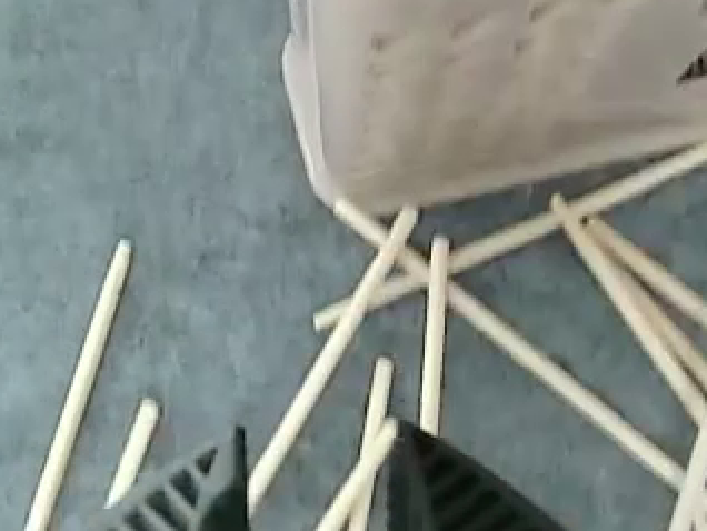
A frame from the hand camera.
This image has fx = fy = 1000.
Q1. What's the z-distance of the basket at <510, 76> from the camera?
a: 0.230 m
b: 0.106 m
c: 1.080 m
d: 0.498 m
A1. a: 0.230 m

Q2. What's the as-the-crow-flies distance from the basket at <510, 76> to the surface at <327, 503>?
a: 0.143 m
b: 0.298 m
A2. a: 0.143 m

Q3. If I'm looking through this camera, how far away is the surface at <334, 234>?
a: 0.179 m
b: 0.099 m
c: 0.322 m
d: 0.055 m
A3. c: 0.322 m

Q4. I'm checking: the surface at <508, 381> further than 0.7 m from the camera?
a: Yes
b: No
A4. b: No

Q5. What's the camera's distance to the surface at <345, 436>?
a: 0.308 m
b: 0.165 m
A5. a: 0.308 m

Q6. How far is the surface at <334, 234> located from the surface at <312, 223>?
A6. 0.008 m.

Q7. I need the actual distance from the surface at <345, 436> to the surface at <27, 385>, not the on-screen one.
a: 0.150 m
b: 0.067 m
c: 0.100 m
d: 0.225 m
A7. c: 0.100 m

